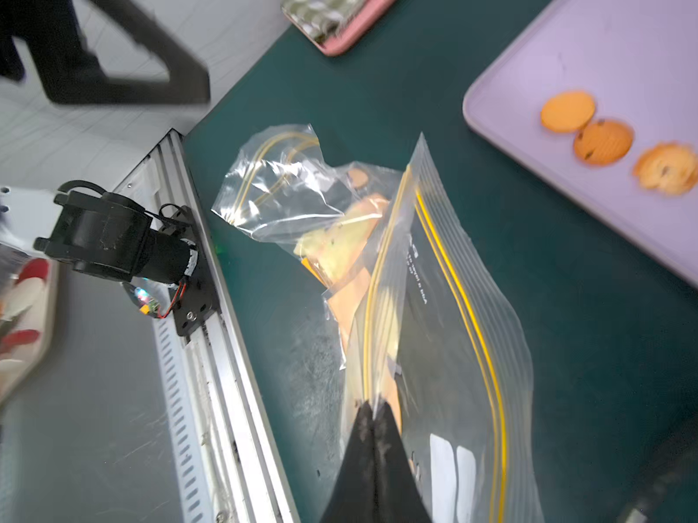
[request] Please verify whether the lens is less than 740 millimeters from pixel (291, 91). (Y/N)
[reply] Y
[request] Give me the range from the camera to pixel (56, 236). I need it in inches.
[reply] 12.3 inches
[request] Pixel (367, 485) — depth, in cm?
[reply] 6.7 centimeters
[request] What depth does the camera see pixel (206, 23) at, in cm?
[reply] 51.2 centimeters
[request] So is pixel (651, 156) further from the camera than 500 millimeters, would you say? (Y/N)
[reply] N
